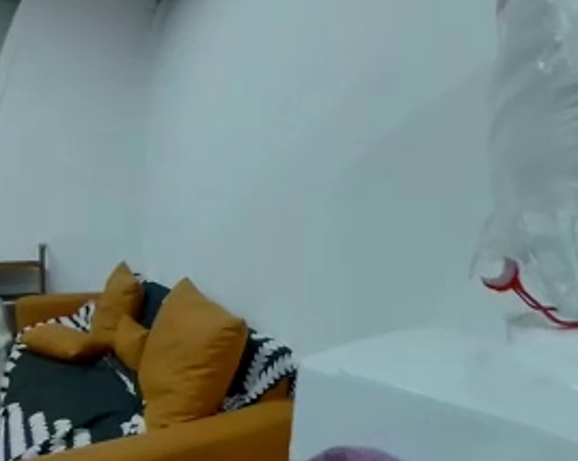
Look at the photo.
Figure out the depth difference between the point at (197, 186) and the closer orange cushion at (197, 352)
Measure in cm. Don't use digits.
sixty-seven centimetres
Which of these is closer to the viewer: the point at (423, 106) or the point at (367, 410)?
the point at (367, 410)
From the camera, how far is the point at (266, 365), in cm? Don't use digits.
seventy-two centimetres
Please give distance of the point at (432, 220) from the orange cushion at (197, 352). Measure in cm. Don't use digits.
fifty-four centimetres
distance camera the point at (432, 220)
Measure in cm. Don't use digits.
fifty-one centimetres
